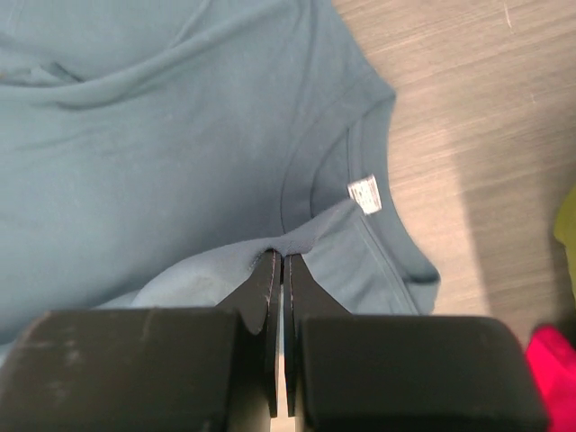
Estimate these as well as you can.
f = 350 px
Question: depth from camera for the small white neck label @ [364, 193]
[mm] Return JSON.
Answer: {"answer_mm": 296}

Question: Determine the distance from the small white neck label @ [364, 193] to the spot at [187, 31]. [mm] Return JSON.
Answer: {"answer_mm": 202}

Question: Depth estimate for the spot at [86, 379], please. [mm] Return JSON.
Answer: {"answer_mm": 31}

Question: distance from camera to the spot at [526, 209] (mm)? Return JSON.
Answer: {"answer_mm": 284}

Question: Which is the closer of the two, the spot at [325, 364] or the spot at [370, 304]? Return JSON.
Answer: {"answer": "spot at [325, 364]"}

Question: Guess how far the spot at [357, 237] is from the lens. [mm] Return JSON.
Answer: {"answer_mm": 299}

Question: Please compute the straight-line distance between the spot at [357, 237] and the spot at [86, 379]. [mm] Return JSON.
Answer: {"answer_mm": 279}

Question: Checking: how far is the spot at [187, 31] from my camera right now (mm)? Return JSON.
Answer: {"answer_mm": 295}

